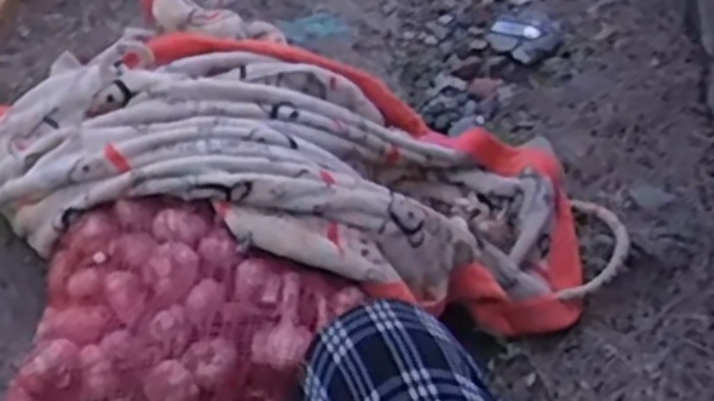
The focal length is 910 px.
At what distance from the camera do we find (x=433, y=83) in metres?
1.49

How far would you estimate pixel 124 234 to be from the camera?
1.00 m

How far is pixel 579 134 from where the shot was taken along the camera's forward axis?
53.50 inches

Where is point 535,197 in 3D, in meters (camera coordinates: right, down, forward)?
(0.236, -0.004, 1.216)

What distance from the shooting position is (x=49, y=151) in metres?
1.06

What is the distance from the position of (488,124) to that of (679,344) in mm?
471

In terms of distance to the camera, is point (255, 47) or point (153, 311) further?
point (255, 47)

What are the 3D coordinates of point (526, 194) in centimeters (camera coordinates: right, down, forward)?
(22.6, -0.8, 122.1)

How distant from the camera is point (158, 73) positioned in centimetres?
107.4

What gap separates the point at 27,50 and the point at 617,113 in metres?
0.95

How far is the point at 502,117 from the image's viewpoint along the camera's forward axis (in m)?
1.44

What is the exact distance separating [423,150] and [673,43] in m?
0.57

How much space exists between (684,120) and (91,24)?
0.96m

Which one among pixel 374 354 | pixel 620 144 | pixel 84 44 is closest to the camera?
pixel 374 354

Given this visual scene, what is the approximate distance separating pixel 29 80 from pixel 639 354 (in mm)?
1002

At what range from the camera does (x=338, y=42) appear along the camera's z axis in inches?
60.90

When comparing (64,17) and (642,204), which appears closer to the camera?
(642,204)

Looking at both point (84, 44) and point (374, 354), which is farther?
point (84, 44)

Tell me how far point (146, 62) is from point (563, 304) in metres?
0.60

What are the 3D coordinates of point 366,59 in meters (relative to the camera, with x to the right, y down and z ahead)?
(0.017, -0.237, 1.530)

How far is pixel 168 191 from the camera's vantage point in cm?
98.5

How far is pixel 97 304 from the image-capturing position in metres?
0.99

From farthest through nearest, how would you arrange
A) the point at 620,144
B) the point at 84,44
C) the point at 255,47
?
the point at 84,44 > the point at 620,144 > the point at 255,47
